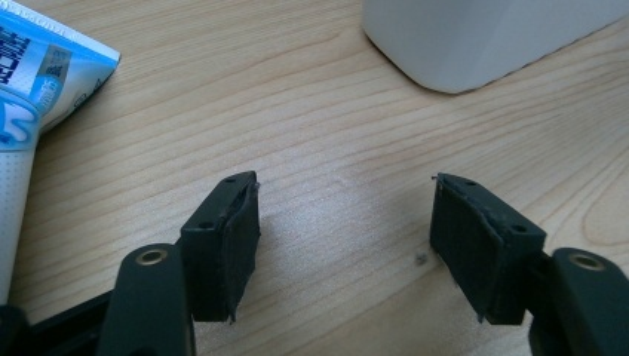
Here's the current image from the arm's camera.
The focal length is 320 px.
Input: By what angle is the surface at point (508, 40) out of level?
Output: 89°.
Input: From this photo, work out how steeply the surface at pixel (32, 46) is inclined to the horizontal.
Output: 46°.
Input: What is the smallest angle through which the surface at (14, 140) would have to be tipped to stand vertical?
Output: 17°.
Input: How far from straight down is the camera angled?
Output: 30°.
